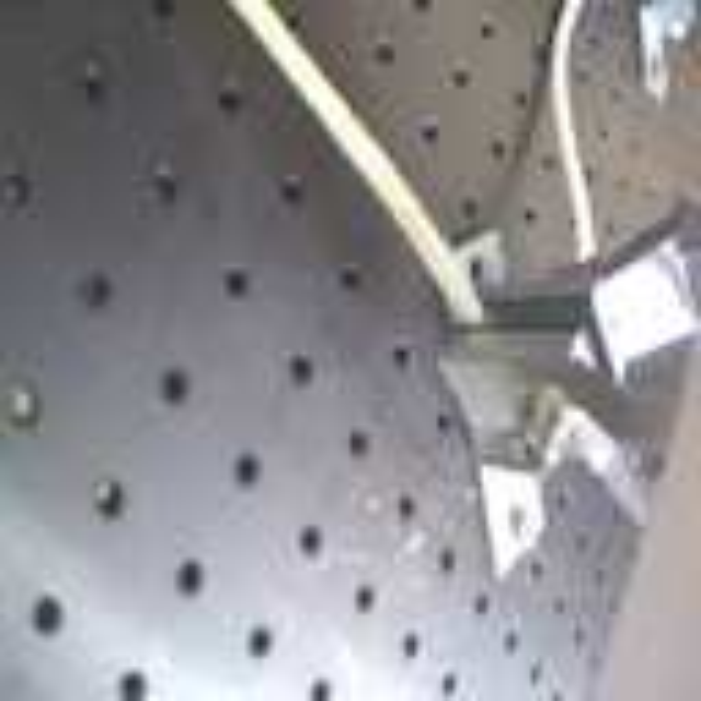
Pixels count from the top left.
<question>is the spot at pixel (x=676, y=128) behind the spot at pixel (x=479, y=123) depth-wise
Write 1 for yes and 0 for no.</question>
<answer>1</answer>
<question>Estimate depth: the spot at pixel (x=314, y=331). (Unit: centimetres) Answer in a sentence.</question>
<answer>It's 15.2 cm away.</answer>
<question>Of the spot at pixel (x=254, y=391) and the spot at pixel (x=621, y=95), which is a longer way from the camera? Answer in a sentence.</question>
<answer>The spot at pixel (x=621, y=95) is the farther one.</answer>
